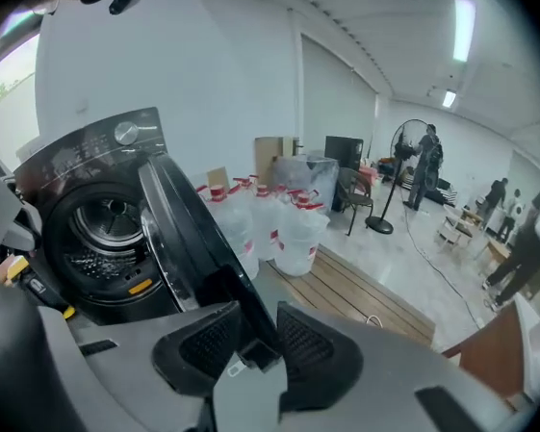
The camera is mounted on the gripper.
1. The point at (381, 301) from the point at (280, 244), distance (metres)? Tell me briefly.
~0.82 m
2. Depth estimate for the point at (254, 282), please. Measure in metres. Tell me briefly.
0.78 m.
3. Figure out the depth difference between the point at (358, 188) and the closer point at (260, 118)
Measure in metres. Tell me briefly.
Around 1.11 m deeper.
4. Which is farther from the spot the photo was taken from, the point at (280, 244) or the point at (365, 254)? Tell me briefly.
That would be the point at (365, 254).
